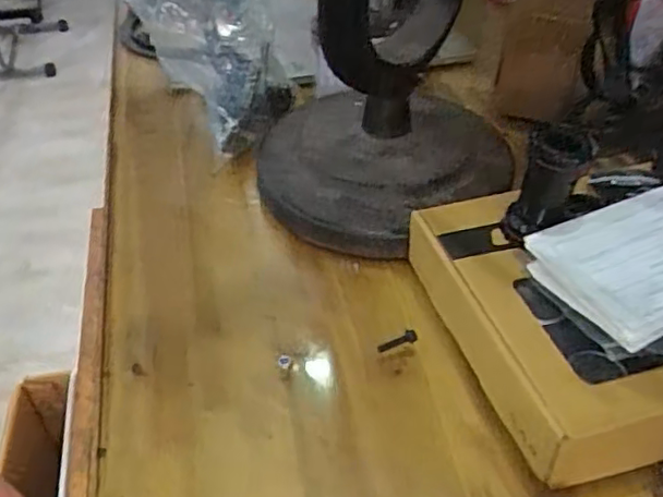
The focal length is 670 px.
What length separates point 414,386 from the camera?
1.599 feet

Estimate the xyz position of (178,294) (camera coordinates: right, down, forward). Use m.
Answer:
(-0.128, 0.039, 0.563)

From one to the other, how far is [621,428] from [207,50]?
52.9 cm

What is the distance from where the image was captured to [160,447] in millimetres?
453

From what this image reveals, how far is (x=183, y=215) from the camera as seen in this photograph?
650mm

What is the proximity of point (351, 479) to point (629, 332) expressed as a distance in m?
0.197

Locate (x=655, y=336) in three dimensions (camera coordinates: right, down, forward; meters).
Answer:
(0.199, 0.054, 0.412)

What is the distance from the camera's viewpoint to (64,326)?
67.85 inches

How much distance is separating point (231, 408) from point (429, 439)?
13.7cm

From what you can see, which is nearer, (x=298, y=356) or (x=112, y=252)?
(x=298, y=356)

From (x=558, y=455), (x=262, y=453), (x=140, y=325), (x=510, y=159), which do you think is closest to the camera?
(x=558, y=455)

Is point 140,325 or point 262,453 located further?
point 140,325

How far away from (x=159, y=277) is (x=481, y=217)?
0.278 m

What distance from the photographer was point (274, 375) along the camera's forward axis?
487 mm

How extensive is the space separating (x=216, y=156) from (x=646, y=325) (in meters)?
0.449

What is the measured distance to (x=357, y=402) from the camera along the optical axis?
1.563 feet

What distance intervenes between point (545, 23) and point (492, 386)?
1.535 feet

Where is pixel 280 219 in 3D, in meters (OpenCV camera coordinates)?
(-0.047, -0.027, 0.622)

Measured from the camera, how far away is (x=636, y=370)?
43.0cm

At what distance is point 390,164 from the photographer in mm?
589

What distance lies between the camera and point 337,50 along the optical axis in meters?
0.760

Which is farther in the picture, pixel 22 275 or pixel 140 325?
pixel 22 275

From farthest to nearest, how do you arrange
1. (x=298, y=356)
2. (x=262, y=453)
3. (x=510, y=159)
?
(x=510, y=159) → (x=298, y=356) → (x=262, y=453)
